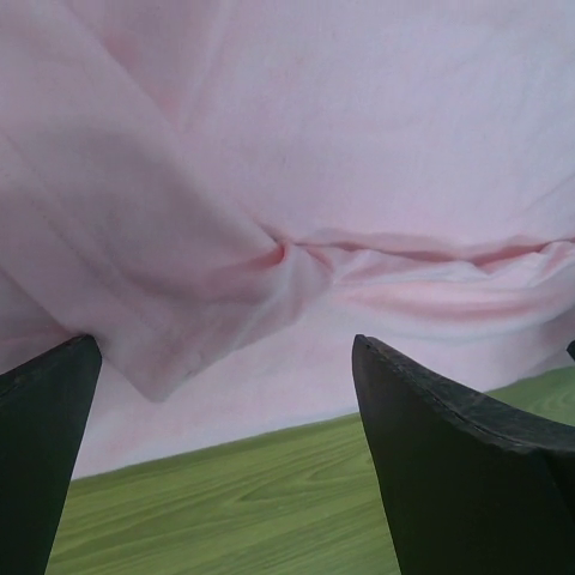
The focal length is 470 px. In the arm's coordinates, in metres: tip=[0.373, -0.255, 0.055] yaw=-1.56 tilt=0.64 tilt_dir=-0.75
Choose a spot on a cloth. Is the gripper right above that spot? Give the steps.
Cloth: pixel (222, 188)
Where the gripper would land: (184, 300)
Gap right in the picture: about 0.016 m
Gap up in the picture: about 0.041 m
Picture right, in the arm's axes = (cos(yaw), sin(yaw)) = (cos(-1.56), sin(-1.56)) = (0.011, -1.000)
Picture up, in the arm's axes = (-sin(yaw), cos(yaw)) = (1.000, 0.011)
Move = gap right * picture right + gap up * picture up = 0.016 * (0.011, -1.000) + 0.041 * (1.000, 0.011) = (0.041, -0.016) m
Target = tip + move = (0.373, -0.255) + (0.041, -0.016) = (0.414, -0.271) m
Distance to move = sqrt(0.041^2 + (-0.016)^2) = 0.044 m
Lined up (within 0.02 m)? 0.044 >= 0.02, so no
